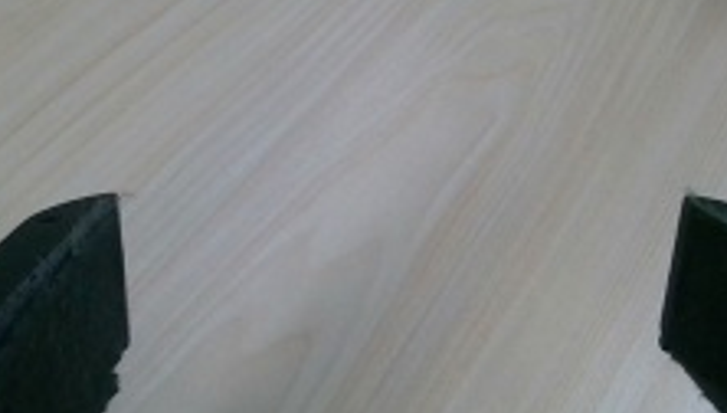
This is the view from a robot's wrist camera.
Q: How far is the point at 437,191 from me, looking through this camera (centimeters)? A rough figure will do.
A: 26
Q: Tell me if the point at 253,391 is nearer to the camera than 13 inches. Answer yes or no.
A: yes
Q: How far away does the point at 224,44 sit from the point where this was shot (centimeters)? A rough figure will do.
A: 29
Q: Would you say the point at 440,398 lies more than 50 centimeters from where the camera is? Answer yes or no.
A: no
